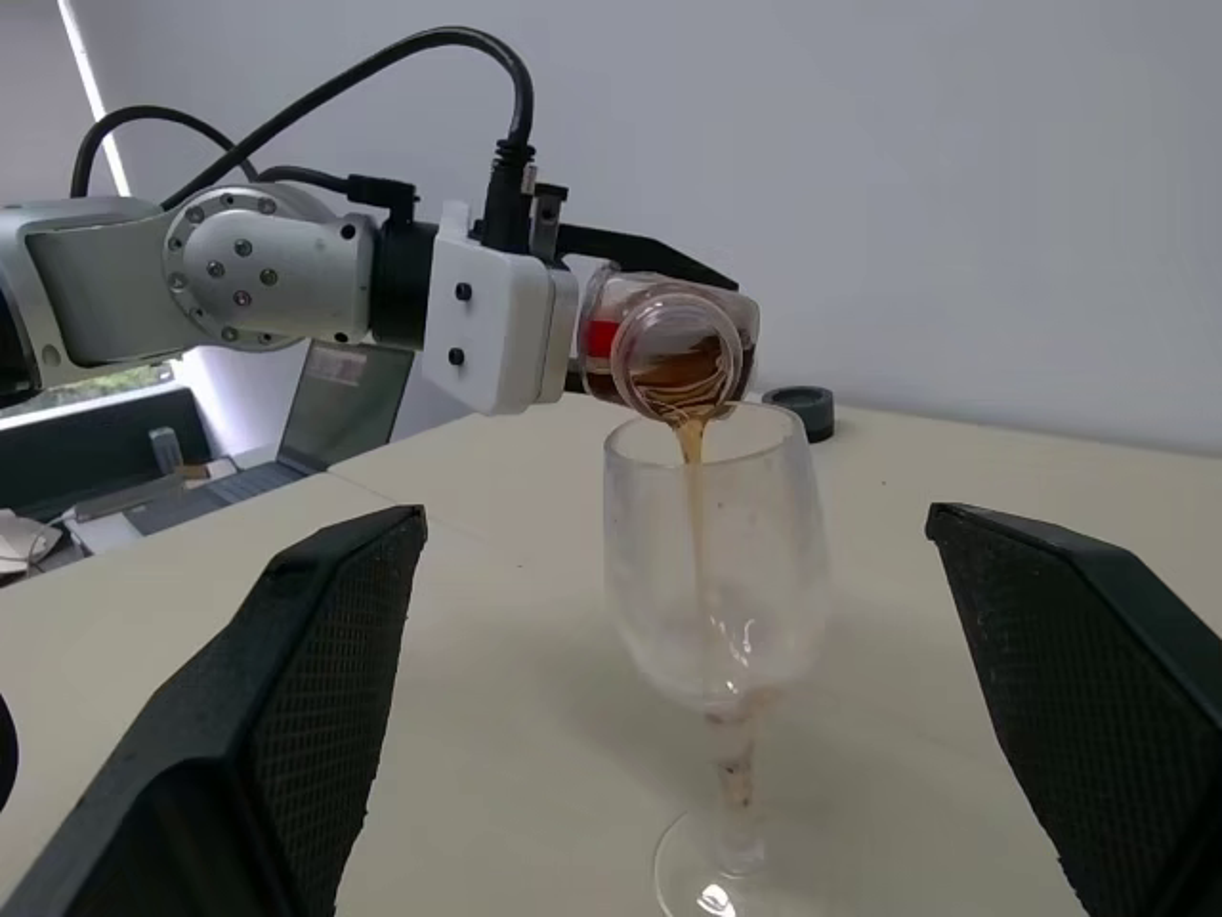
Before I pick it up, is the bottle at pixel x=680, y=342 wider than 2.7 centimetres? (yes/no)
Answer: yes
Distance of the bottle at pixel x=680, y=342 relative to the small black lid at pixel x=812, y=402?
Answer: roughly 45.6 centimetres
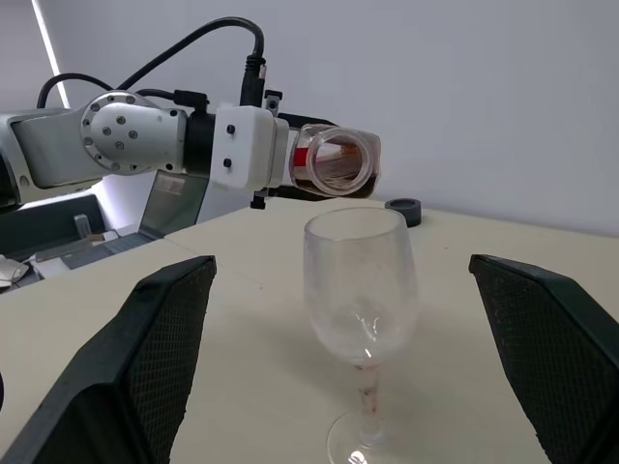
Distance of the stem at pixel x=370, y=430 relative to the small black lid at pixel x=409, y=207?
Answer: roughly 44.3 centimetres
